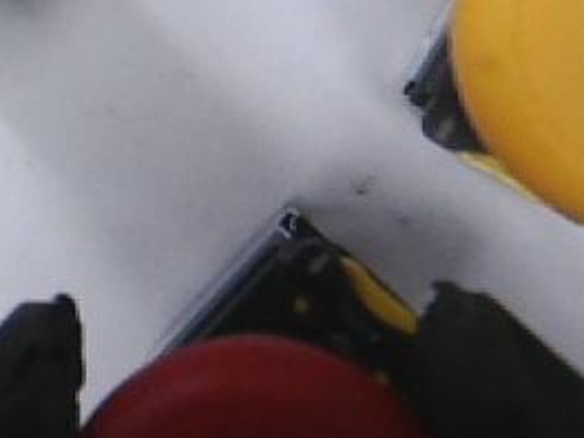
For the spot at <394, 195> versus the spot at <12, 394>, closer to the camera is the spot at <12, 394>.
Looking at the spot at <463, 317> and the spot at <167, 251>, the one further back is the spot at <167, 251>.
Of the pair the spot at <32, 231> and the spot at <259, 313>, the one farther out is the spot at <32, 231>.
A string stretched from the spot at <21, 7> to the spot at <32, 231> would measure 1.4 inches.
